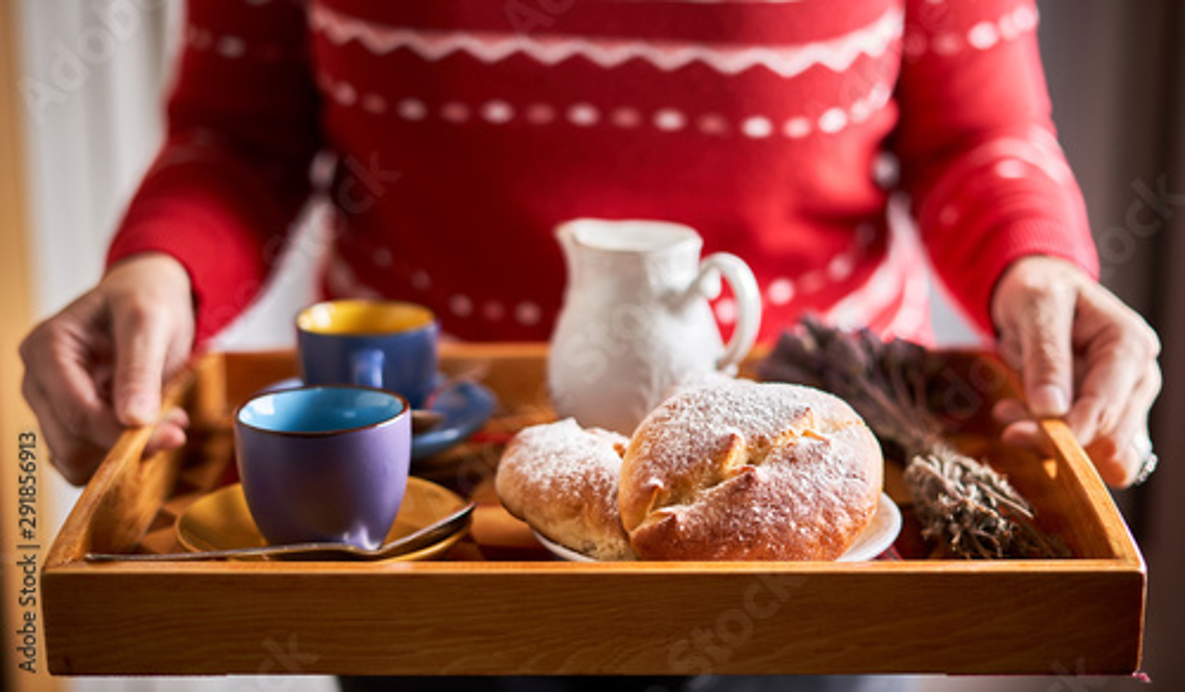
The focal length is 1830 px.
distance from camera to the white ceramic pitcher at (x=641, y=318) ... 840 mm.
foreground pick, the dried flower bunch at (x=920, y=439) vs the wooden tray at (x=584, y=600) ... The wooden tray.
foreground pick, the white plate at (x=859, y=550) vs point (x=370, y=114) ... The white plate at (x=859, y=550).
